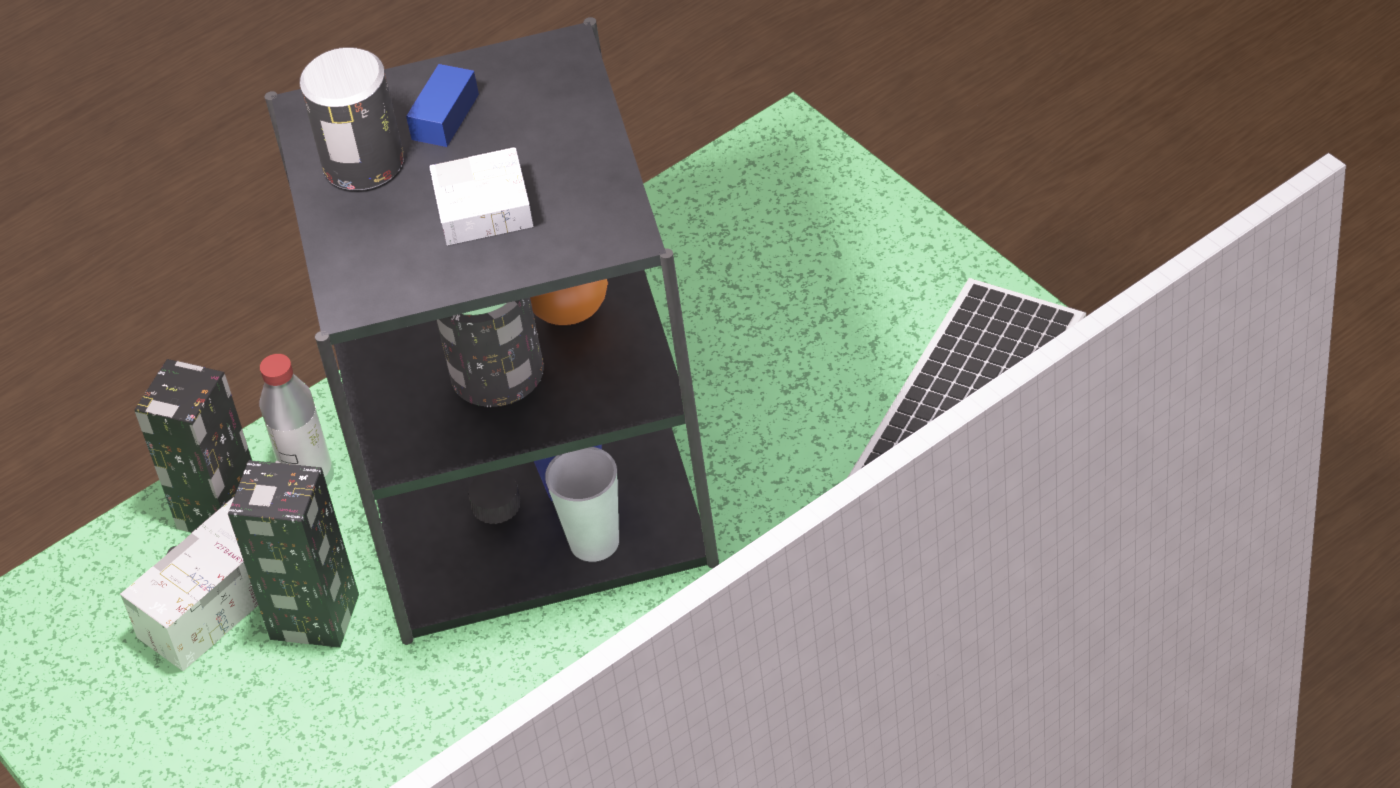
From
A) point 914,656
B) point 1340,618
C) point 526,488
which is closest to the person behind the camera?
point 914,656

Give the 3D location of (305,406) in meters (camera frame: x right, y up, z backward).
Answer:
(-0.385, -0.012, -2.927)

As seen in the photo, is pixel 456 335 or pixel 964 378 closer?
pixel 456 335

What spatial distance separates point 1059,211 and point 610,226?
6.491ft

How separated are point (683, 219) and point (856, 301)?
8.95 inches

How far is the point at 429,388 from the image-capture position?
2.79 meters

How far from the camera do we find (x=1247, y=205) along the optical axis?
445.4cm

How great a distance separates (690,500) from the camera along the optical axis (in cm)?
293.8

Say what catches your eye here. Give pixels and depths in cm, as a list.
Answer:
- box [294,553]: 277.2 cm
- cup [586,501]: 281.6 cm

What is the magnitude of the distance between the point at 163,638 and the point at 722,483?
563mm

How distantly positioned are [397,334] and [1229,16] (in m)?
2.27

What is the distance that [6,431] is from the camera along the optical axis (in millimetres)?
4394

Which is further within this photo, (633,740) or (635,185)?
(635,185)

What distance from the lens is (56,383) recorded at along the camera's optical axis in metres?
4.45

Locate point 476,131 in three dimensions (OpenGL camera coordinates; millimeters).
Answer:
(-202, 237, -2705)

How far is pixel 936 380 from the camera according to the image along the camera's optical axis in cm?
300.6

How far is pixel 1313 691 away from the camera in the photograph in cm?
386.6

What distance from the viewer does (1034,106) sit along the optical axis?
464.0 centimetres
